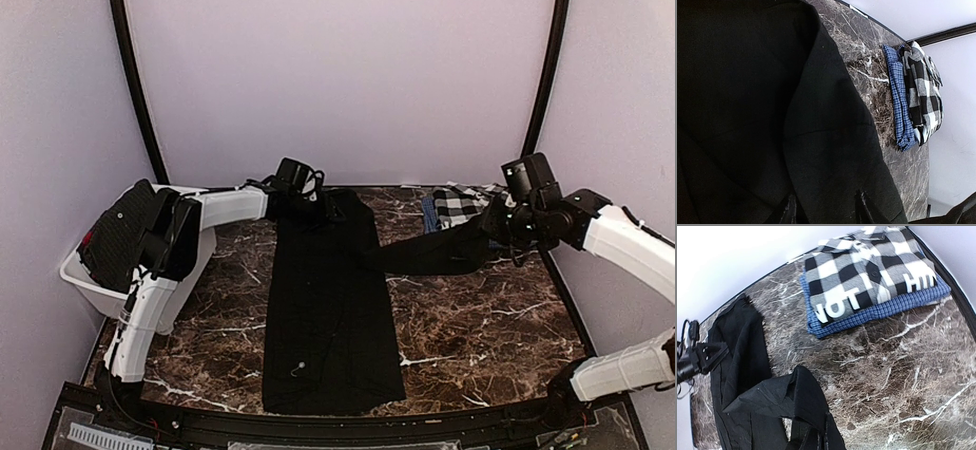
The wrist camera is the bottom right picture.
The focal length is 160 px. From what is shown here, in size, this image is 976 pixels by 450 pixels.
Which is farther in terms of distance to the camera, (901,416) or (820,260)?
(820,260)

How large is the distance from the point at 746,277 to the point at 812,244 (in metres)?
0.253

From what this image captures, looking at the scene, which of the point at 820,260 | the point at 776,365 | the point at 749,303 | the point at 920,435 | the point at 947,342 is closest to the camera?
the point at 920,435

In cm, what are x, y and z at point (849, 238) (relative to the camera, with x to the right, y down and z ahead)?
(6.0, -22.1, 30.4)

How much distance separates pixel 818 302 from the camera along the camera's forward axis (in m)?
0.294

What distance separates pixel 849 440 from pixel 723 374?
0.379 m

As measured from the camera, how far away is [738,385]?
14.00 inches

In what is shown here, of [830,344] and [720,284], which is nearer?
[830,344]

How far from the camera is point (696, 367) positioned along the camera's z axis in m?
0.285

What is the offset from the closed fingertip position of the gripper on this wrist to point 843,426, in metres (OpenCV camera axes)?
(0.039, 0.113, 0.173)

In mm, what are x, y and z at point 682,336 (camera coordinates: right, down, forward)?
(-343, -4, 288)

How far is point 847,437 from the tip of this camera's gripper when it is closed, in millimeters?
216

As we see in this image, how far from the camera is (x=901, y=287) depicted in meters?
0.238

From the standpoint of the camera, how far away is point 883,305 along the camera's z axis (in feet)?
0.903

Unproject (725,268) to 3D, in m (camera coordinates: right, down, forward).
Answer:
(-0.316, -0.228, 0.425)

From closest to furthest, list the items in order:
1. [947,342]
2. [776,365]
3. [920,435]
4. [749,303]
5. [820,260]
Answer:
[920,435], [947,342], [820,260], [776,365], [749,303]

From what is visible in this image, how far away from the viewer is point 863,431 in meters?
0.251

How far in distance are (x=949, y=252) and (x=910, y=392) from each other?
34.4cm

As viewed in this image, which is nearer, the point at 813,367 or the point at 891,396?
the point at 891,396

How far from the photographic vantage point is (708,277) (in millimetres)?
423

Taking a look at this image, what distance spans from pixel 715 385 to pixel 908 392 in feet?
1.684

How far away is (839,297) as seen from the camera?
0.276 meters

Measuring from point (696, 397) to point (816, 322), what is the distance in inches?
21.89

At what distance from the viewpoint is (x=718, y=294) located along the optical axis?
1.660 ft

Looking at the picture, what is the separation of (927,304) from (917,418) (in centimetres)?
22.0

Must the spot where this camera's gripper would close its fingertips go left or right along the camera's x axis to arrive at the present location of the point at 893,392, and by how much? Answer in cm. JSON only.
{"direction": "right", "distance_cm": 12.7}

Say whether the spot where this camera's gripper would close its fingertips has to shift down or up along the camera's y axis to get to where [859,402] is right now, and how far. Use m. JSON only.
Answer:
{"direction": "down", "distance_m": 0.064}
